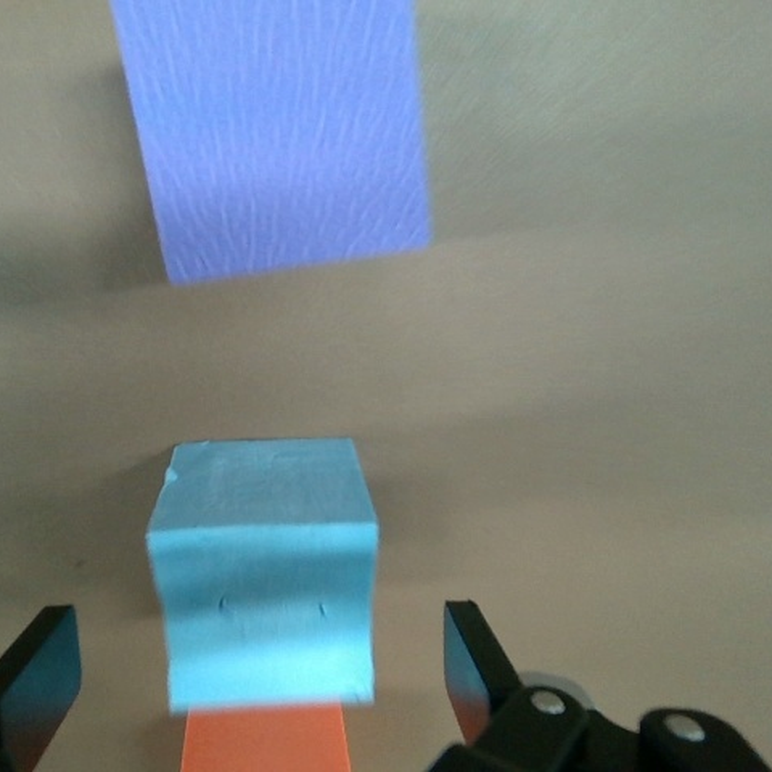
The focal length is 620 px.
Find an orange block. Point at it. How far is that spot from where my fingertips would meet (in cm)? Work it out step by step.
Where the fingertips would meet: at (262, 615), depth ~ 16.4 cm
Orange block: at (264, 745), depth ~ 23.3 cm
Forward = object depth - fingertip depth = 23.3 - 16.4 = 6.9 cm
Right of the fingertips ~ -0.4 cm
Down from the fingertips ~ 7.5 cm
Distance = sqrt(forward**2 + right**2 + down**2) = sqrt(6.9**2 + (-0.4)**2 + 7.5**2) = 10.2 cm
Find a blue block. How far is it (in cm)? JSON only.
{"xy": [264, 570], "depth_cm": 15.6}
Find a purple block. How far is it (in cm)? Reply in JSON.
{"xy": [275, 135], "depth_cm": 11.9}
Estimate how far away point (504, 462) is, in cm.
21.6
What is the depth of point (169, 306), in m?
0.191
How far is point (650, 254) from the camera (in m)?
0.194
